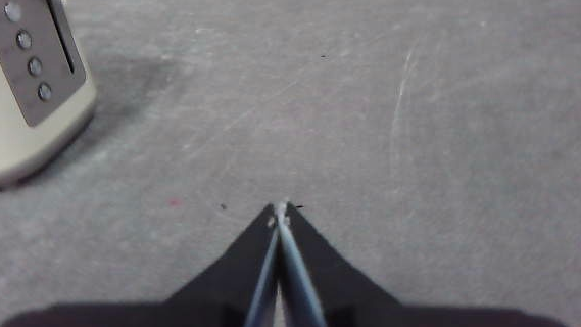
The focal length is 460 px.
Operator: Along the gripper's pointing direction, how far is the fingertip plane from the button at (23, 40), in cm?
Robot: 22.4 cm
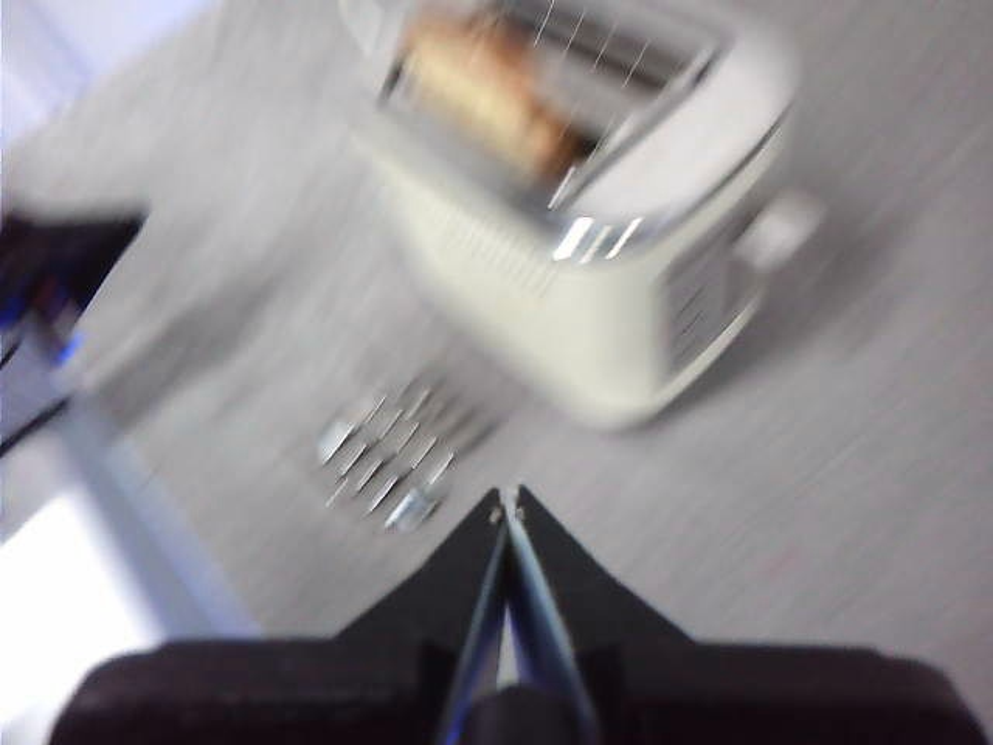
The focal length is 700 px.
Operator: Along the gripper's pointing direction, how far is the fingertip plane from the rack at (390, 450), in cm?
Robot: 34.6 cm
